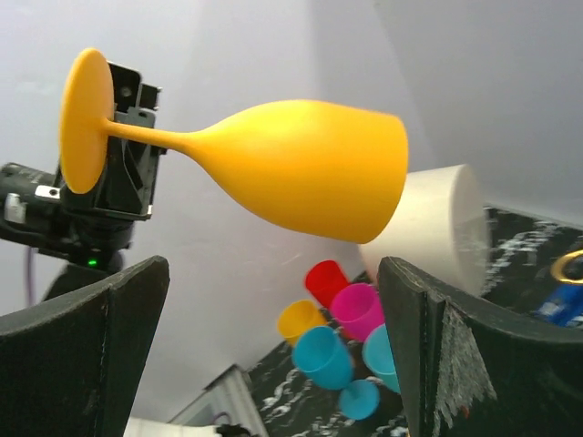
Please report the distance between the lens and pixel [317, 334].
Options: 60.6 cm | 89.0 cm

60.6 cm

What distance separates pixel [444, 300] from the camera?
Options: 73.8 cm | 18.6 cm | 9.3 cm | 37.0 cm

9.3 cm

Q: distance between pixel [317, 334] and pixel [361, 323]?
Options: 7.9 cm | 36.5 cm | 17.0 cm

7.9 cm

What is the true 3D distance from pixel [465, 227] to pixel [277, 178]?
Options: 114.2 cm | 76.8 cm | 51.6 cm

51.6 cm

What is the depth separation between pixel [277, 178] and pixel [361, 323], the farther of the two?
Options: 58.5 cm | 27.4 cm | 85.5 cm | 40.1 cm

40.1 cm

